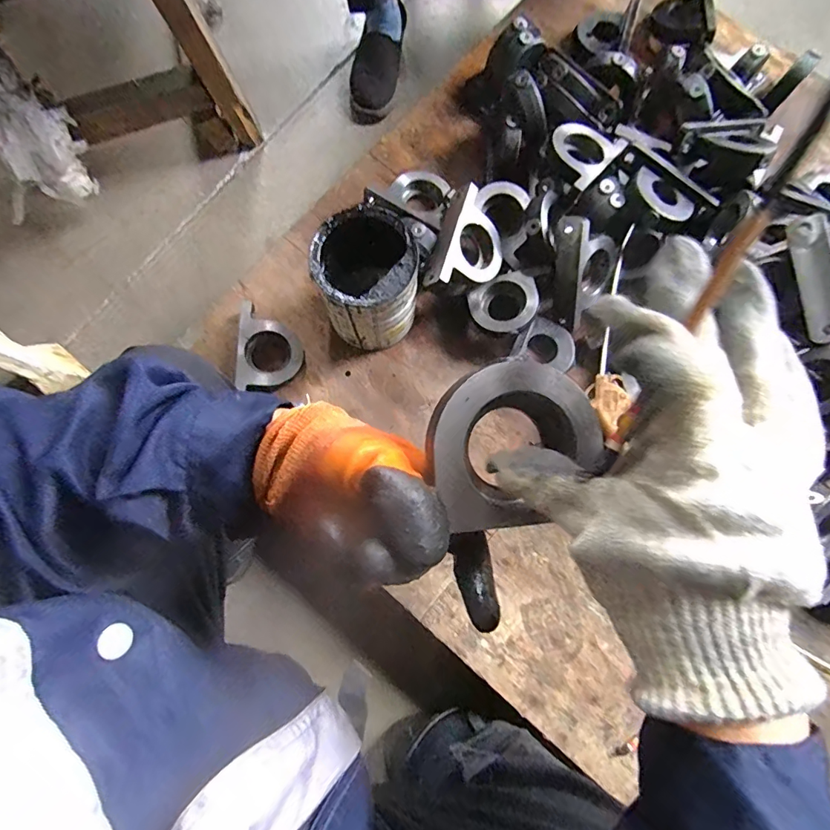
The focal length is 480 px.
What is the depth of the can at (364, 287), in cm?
62.9
